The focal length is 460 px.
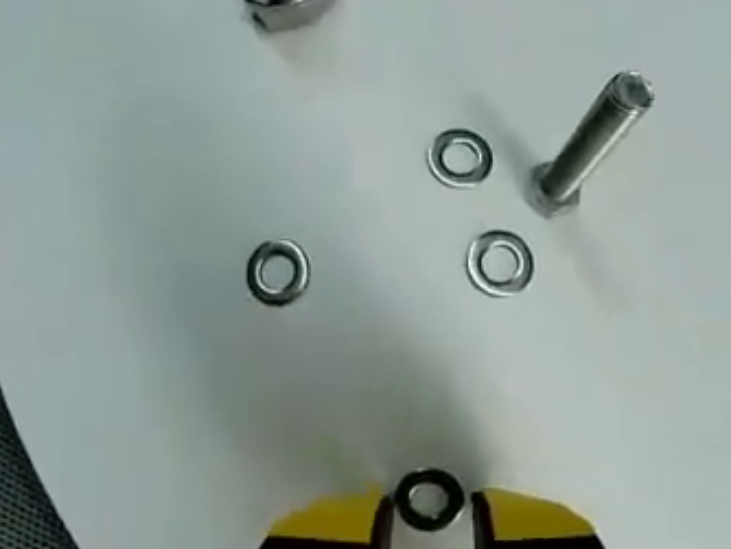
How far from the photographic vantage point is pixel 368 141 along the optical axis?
13.9 centimetres

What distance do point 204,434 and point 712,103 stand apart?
21.2 centimetres

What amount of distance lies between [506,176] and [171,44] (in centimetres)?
13.8

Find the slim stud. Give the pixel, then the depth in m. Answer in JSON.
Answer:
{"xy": [589, 143], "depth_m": 0.092}

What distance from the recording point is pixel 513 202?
13.1 cm

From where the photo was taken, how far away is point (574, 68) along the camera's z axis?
13.7 cm

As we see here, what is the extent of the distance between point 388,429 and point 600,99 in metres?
0.099

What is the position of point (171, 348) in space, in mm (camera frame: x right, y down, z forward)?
(-61, 23, 135)

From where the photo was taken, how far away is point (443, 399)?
123mm

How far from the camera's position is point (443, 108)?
0.139 meters

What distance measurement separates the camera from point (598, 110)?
8.2 cm

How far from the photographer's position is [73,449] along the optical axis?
0.437ft

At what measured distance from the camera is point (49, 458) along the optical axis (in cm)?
13.4

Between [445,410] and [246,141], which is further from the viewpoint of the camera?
[246,141]

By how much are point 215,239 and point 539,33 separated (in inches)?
5.17

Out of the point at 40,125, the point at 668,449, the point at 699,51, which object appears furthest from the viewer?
the point at 40,125

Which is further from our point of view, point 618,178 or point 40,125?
point 40,125

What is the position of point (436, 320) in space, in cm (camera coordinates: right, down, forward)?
(2.0, 1.3, 12.7)
